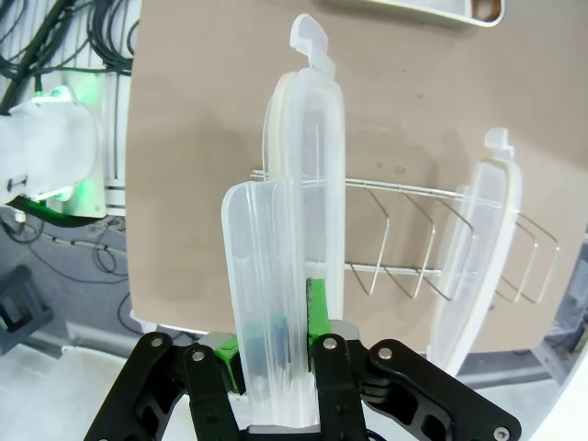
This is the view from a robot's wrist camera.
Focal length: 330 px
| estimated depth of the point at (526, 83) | 289 millimeters |
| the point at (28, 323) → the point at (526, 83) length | 2041 millimeters |
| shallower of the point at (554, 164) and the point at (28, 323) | the point at (554, 164) |
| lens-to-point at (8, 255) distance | 1330 millimeters |
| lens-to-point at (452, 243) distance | 335 millimeters |
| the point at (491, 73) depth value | 288 millimeters |
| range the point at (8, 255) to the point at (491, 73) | 2071 millimeters |
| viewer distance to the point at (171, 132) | 314 millimeters |
